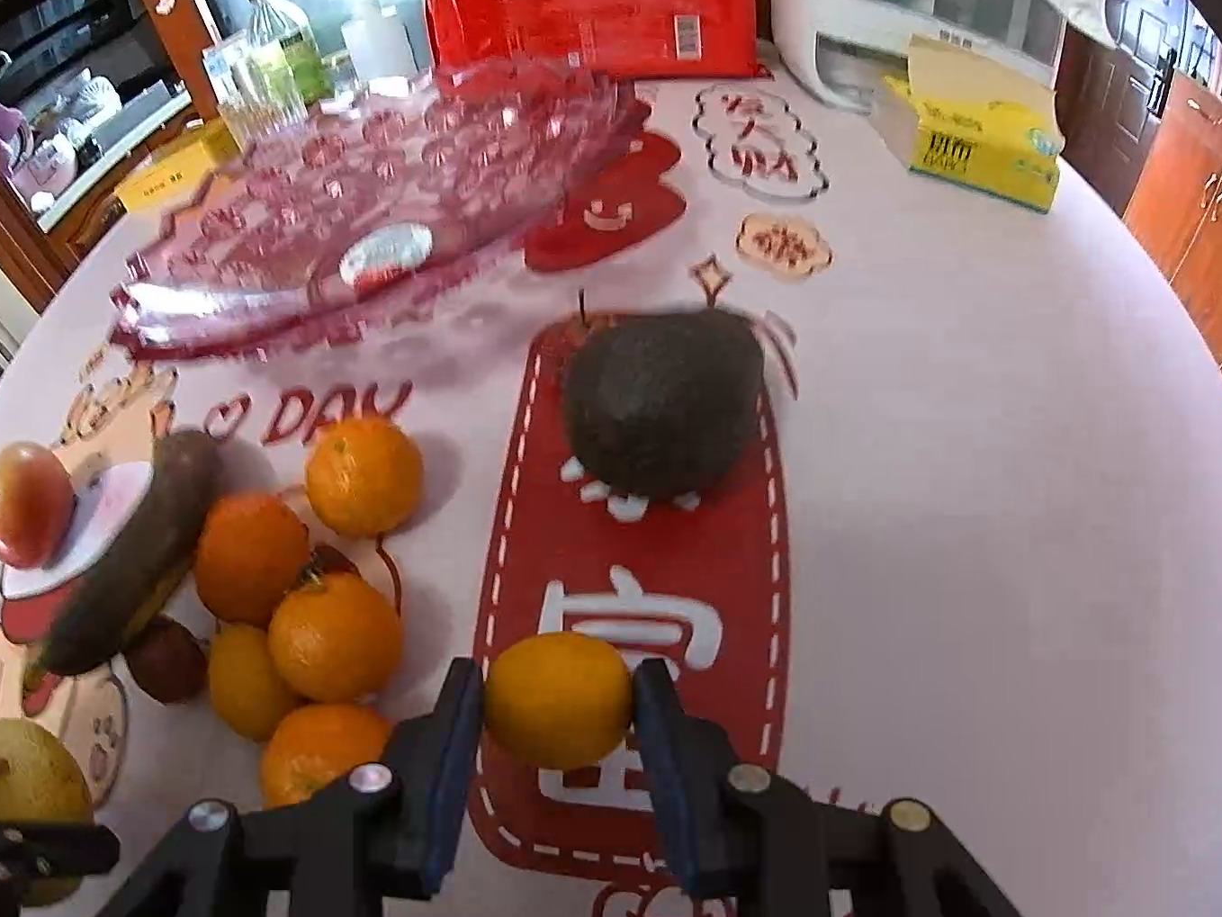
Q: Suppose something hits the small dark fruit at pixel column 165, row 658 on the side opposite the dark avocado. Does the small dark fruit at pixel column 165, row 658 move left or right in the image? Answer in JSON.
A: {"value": "right"}
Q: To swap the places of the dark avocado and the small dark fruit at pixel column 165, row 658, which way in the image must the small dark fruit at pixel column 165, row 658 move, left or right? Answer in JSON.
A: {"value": "right"}
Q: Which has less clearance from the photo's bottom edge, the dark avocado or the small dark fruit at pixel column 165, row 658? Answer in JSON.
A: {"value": "the small dark fruit"}
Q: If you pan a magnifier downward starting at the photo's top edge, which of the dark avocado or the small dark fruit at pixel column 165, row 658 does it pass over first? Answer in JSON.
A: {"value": "the dark avocado"}
